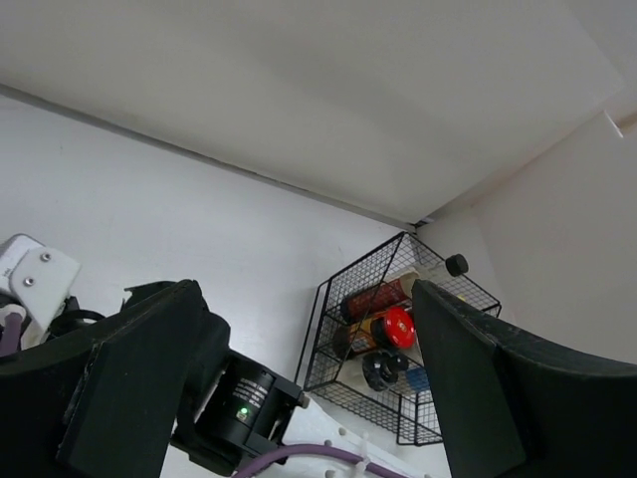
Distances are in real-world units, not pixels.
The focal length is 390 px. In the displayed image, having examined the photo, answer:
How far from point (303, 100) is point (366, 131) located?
15.2 cm

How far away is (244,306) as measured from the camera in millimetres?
652

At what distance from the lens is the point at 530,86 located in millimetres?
713

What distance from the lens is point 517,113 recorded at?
77.1 centimetres

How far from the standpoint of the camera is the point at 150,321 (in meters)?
0.106

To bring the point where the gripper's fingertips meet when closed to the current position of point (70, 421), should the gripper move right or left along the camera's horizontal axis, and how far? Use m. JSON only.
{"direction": "left", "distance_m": 0.041}

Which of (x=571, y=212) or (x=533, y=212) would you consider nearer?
(x=571, y=212)

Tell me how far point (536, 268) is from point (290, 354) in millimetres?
599

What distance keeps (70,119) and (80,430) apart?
2.236 ft

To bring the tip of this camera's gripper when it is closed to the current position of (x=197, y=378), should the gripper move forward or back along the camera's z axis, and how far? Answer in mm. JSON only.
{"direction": "forward", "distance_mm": 105}

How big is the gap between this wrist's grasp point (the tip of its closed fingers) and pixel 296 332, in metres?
0.563

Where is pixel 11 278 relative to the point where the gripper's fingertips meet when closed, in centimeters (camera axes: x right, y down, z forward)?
(-18.0, 0.4, 8.1)

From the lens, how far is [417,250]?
1049 millimetres

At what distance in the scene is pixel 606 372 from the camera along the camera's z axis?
5.5 centimetres

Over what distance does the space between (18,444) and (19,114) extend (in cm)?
67.9

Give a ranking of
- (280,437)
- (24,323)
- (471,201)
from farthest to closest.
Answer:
(471,201)
(280,437)
(24,323)

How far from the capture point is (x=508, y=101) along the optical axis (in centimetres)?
74.0

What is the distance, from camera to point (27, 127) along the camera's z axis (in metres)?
0.565

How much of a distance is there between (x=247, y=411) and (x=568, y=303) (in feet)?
2.536

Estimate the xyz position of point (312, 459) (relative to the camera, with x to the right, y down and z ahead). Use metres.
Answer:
(-0.007, 0.167, 0.300)

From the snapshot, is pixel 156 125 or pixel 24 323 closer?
pixel 24 323

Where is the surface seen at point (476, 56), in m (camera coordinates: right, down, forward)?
(0.257, -0.313, 0.641)

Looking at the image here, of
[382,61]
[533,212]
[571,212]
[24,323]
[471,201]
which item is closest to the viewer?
[24,323]

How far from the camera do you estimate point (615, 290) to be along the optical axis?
29.24 inches

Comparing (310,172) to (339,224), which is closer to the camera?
(310,172)

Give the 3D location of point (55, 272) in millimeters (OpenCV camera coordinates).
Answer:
(-173, 18, 251)

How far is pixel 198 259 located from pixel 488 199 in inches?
29.87
